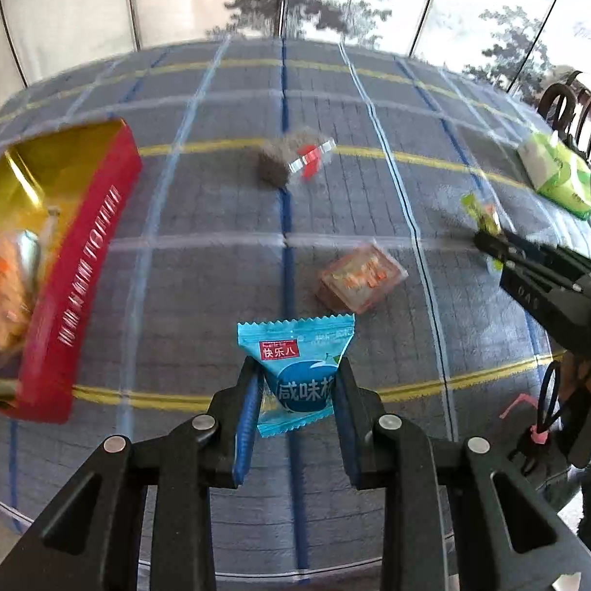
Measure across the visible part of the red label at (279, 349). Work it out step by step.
Actual size ≈ 1.3 cm
Endpoints: (260, 351), (297, 348)
Size in pixels = √((297 - 260)² + (351 - 348)²) = 37 px
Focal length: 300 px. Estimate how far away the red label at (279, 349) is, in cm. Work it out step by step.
Distance from the camera = focal length · actual size / size in pixels = 300 · 1.3 / 37 = 10.5 cm
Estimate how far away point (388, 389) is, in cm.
17.1
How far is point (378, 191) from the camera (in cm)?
24.2
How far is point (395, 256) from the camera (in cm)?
21.4
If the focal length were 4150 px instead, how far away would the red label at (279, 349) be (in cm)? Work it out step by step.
Distance from the camera = focal length · actual size / size in pixels = 4150 · 1.3 / 37 = 145.8 cm
